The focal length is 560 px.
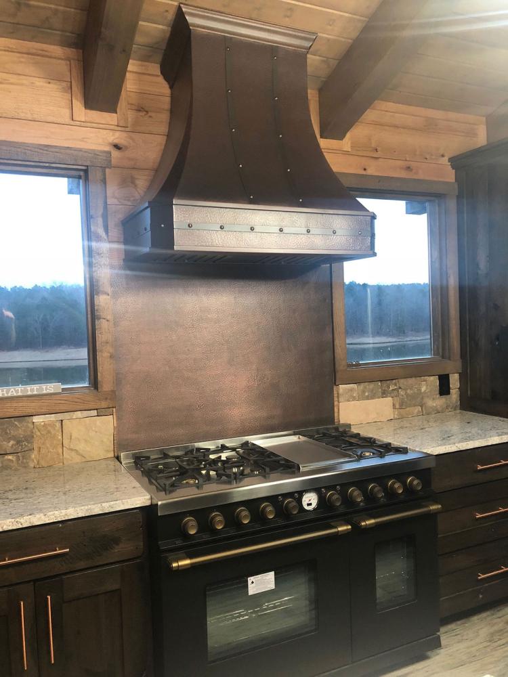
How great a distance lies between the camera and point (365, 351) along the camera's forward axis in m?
3.12

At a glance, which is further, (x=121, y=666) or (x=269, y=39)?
(x=269, y=39)

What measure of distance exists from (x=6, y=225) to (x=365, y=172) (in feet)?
5.99

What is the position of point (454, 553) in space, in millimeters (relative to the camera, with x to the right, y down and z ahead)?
(921, 986, 2564)

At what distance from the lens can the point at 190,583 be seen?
1892 millimetres

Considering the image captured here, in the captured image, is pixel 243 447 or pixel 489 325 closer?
pixel 243 447

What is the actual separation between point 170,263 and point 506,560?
2.15 metres

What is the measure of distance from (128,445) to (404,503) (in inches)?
47.6

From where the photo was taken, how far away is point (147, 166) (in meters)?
2.51

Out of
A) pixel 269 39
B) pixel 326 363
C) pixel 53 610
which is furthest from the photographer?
pixel 326 363

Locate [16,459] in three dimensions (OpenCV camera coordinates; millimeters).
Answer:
(-964, 491, 2271)

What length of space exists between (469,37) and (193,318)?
1.85 metres

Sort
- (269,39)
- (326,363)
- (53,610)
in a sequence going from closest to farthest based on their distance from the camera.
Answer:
(53,610) < (269,39) < (326,363)

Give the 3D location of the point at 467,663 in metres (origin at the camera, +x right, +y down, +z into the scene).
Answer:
(0.89, 1.36, 2.34)

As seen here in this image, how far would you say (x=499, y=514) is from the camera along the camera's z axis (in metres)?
2.68

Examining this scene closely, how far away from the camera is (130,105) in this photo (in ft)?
8.09

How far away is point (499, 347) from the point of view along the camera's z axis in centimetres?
303

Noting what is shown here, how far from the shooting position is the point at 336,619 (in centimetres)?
215

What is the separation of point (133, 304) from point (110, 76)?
0.94 metres

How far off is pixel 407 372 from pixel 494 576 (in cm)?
109

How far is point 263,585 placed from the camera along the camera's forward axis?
6.64 feet

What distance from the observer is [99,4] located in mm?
2041

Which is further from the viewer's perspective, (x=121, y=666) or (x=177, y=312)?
(x=177, y=312)
